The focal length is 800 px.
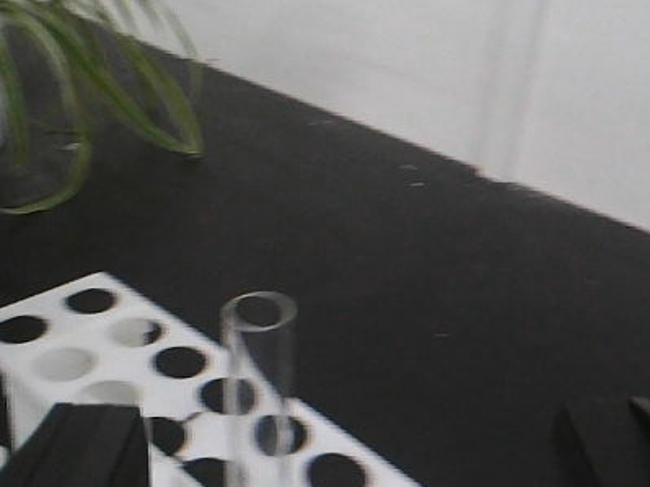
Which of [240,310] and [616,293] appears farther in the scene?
[616,293]

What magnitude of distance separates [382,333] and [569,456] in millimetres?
434

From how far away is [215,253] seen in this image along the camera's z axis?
23.94 inches

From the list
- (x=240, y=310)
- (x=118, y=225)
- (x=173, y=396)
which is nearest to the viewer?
(x=240, y=310)

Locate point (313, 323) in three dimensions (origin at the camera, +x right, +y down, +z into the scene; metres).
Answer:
(-0.007, 0.054, 0.539)

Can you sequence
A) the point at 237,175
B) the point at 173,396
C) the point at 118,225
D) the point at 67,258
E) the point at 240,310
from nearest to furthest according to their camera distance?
1. the point at 240,310
2. the point at 173,396
3. the point at 67,258
4. the point at 118,225
5. the point at 237,175

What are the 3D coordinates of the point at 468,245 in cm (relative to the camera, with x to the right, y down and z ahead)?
(11.9, 0.2, 66.0)

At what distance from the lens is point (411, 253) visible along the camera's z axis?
0.637 meters

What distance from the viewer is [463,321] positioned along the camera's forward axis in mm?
558

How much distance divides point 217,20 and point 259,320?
829 millimetres

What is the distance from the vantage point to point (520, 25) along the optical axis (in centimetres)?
74.1

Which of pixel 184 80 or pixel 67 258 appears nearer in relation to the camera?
pixel 67 258

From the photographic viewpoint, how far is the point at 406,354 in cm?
51.8

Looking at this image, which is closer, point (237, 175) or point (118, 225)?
point (118, 225)

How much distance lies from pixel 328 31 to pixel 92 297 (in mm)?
582

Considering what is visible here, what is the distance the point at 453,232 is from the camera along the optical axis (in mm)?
678

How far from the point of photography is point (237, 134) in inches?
32.28

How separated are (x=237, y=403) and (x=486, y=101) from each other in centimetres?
61.6

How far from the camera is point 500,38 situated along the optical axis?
757 millimetres

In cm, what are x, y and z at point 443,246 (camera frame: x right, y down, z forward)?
(9.7, 0.3, 65.3)

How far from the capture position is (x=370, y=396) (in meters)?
0.477

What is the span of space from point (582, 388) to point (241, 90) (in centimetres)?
57.6

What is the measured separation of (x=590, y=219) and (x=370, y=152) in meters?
0.225
